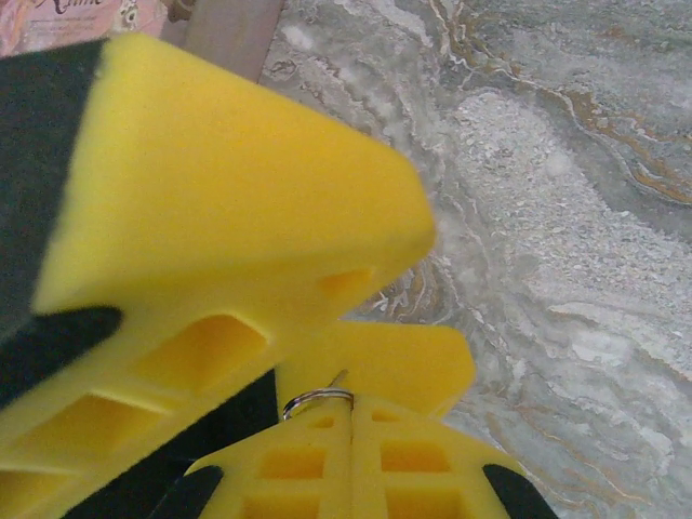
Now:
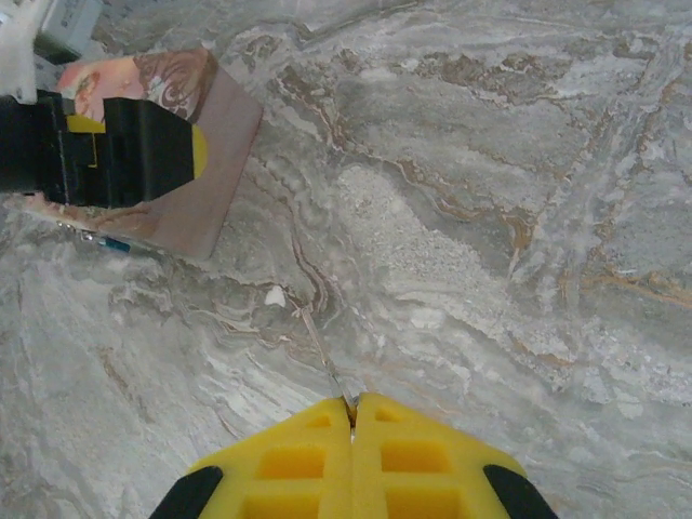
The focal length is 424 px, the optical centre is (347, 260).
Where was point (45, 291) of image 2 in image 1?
hidden
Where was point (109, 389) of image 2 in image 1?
hidden
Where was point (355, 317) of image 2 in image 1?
[477, 325]
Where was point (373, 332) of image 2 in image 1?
[506, 353]
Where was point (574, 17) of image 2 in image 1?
out of view
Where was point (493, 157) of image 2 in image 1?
out of view
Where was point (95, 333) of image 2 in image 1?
hidden
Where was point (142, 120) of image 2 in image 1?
moved
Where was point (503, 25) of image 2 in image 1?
out of view
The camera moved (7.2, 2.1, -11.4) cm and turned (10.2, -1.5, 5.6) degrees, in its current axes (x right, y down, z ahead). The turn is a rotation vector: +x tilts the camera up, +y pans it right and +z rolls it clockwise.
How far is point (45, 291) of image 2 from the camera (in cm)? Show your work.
In image 1: hidden, so can't triangulate
Depth ≈ 52.1 cm
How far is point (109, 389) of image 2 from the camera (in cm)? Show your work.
In image 1: hidden, so can't triangulate
Depth ≈ 41.7 cm
